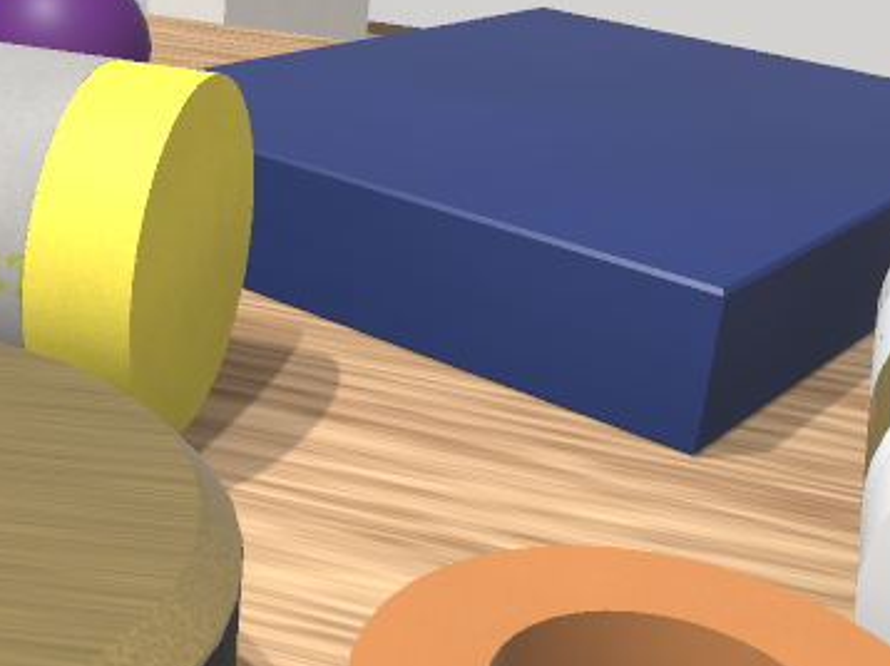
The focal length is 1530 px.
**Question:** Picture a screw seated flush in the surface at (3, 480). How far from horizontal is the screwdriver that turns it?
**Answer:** roughly 90°

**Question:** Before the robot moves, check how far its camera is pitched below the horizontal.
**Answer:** roughly 22°

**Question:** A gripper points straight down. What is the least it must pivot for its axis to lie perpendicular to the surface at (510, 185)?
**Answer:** roughly 0°

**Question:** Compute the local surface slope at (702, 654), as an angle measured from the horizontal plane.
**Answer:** roughly 90°

